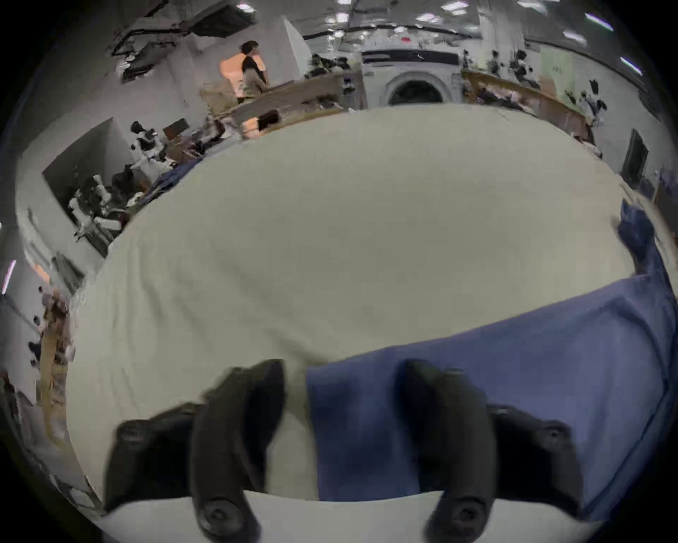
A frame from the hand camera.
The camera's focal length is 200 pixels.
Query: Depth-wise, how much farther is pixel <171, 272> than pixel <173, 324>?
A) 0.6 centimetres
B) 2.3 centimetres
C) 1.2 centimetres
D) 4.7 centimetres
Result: D
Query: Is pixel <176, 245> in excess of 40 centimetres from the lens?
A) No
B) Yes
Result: A
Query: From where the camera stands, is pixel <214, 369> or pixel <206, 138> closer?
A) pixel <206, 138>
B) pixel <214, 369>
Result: B
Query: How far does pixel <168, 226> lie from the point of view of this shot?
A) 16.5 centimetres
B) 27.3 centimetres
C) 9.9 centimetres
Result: B
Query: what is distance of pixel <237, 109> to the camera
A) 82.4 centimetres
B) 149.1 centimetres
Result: A
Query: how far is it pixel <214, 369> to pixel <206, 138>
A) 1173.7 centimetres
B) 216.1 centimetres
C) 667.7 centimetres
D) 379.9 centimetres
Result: D
